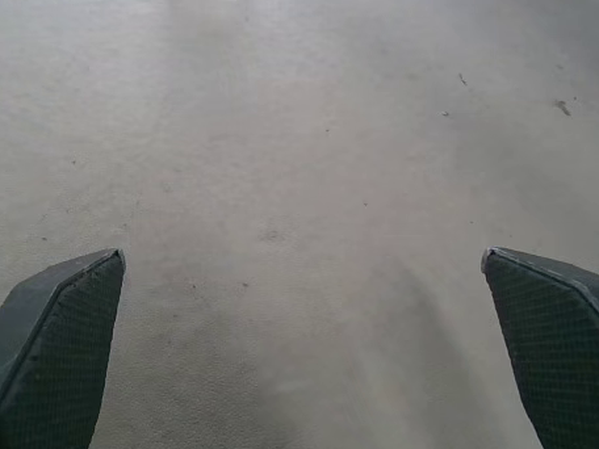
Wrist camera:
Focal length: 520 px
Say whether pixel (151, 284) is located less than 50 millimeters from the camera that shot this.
no
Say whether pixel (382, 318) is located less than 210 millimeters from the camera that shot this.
yes
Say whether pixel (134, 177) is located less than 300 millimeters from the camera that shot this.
yes
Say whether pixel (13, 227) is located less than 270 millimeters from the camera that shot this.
yes
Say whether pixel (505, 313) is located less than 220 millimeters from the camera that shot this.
yes
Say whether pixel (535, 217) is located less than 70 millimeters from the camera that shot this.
no
